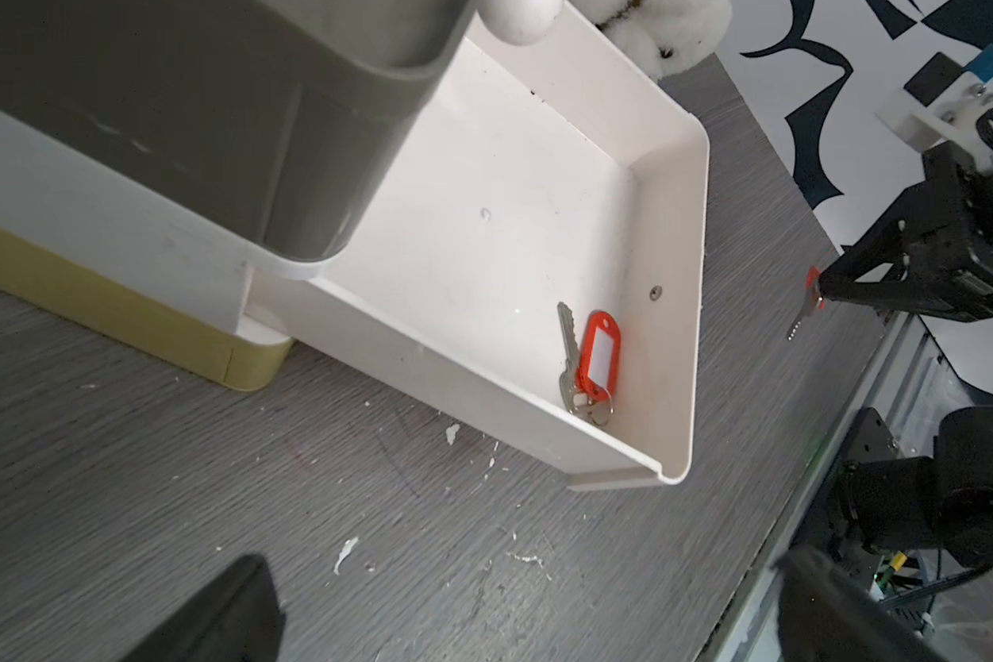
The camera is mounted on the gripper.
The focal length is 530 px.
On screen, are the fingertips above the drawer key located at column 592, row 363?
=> No
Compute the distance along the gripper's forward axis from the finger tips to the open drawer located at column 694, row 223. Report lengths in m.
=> Around 0.210 m
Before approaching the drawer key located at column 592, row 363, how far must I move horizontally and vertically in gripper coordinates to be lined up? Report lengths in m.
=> Right 0.038 m, down 0.068 m
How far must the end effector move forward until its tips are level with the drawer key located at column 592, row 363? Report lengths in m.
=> Around 0.163 m
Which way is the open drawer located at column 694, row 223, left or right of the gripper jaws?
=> Right
